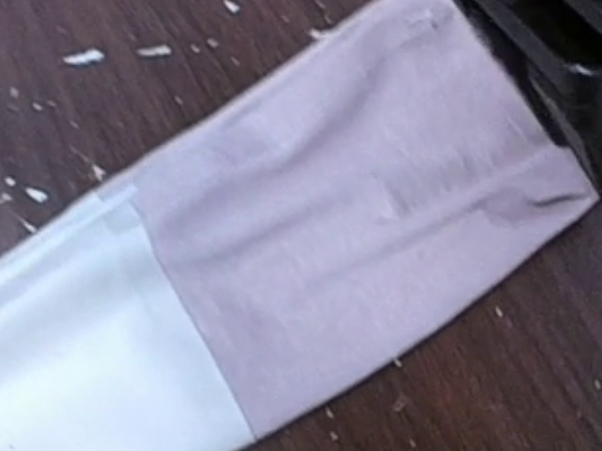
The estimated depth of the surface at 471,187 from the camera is 19.4 cm.
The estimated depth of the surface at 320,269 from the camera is 18.3 cm.
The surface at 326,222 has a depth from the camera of 18.8 cm.
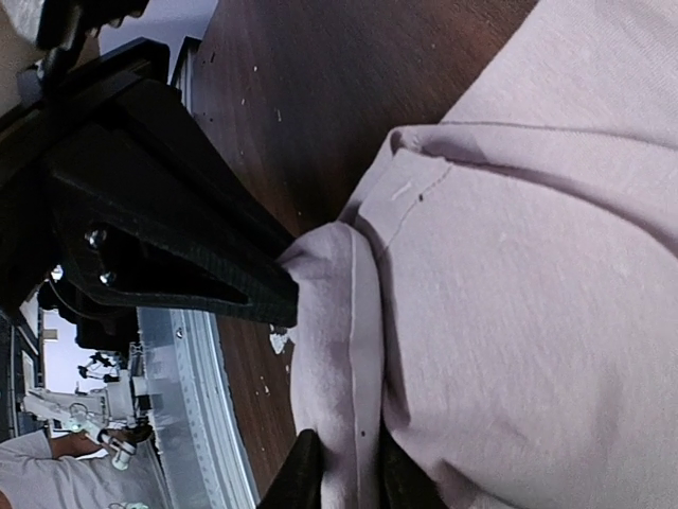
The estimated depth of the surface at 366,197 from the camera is 10.2 cm.
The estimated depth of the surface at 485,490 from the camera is 6.7 cm.
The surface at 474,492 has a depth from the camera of 6.9 cm.
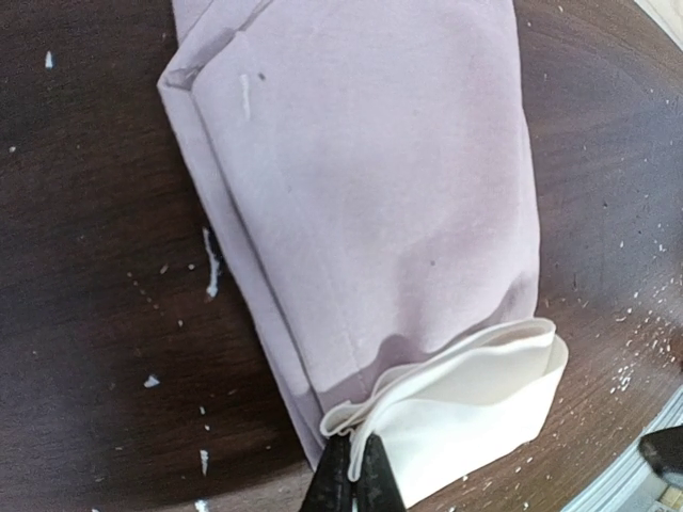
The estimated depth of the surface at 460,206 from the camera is 9.2 cm.
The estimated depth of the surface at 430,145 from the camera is 8.6 cm.
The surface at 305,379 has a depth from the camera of 8.6 cm.
